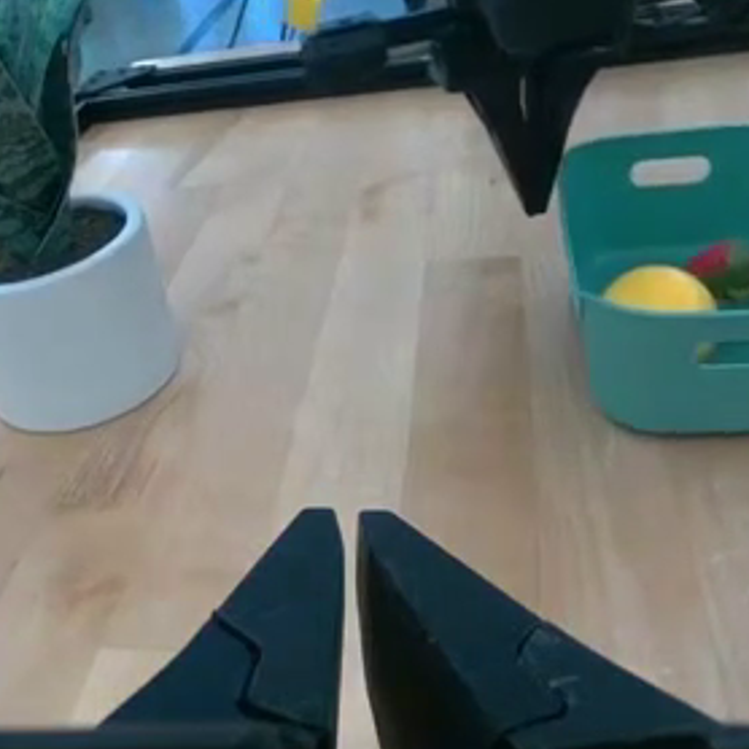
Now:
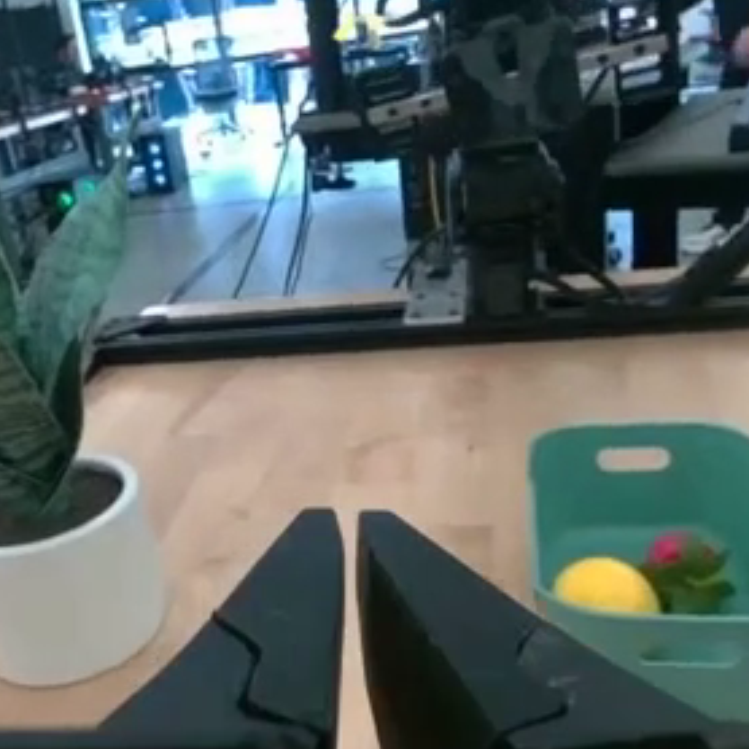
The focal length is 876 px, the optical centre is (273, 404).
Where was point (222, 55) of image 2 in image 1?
out of view
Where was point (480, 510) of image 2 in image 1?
[507, 243]
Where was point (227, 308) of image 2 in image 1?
[220, 56]
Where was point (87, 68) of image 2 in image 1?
out of view
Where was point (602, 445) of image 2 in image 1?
[636, 158]
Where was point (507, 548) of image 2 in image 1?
[538, 276]
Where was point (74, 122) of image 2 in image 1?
out of view
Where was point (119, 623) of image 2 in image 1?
[132, 364]
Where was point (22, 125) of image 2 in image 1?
out of view
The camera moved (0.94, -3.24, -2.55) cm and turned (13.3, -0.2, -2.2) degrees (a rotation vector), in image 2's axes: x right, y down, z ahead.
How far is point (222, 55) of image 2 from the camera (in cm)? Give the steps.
Match in image 1: out of view, so can't triangulate
Estimated depth ≈ 469.3 cm
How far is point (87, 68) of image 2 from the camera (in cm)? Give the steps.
Match in image 1: out of view, so can't triangulate
Estimated depth ≈ 479.7 cm
